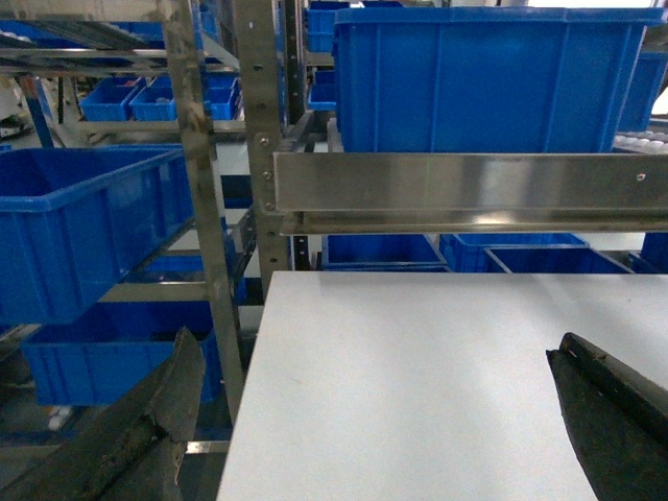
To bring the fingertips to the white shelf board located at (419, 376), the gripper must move 71 mm to the right, 258 mm down and 240 mm forward.
